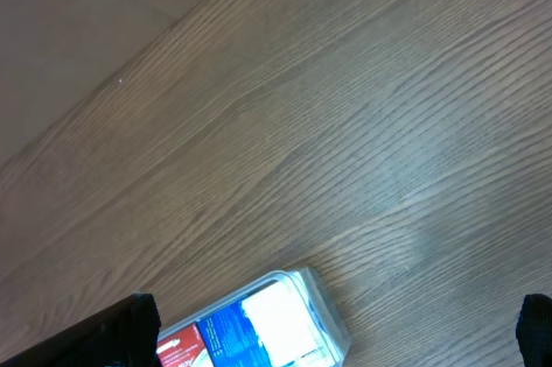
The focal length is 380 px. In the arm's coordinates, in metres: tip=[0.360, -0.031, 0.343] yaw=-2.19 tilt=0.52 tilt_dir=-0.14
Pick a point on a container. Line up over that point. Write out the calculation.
Container: at (267, 339)
Spot straight below the gripper: (413, 214)
Offset right in the image ≈ -0.160 m
Offset up in the image ≈ -0.144 m
Image right, in the arm's axes = (cos(yaw), sin(yaw)) = (cos(-2.19), sin(-2.19)) = (-0.580, -0.814)
Image up, in the arm's axes = (-sin(yaw), cos(yaw)) = (0.814, -0.580)
Move = offset right * image right + offset up * image up = -0.160 * (-0.580, -0.814) + (-0.144) * (0.814, -0.580) = (-0.024, 0.214) m
Goal = tip + move = (0.360, -0.031) + (-0.024, 0.214) = (0.336, 0.183) m
Distance to move = sqrt((-0.024)^2 + 0.214^2) = 0.215 m
Lined up before moving (within 0.02 m)? 0.215 >= 0.02, so no
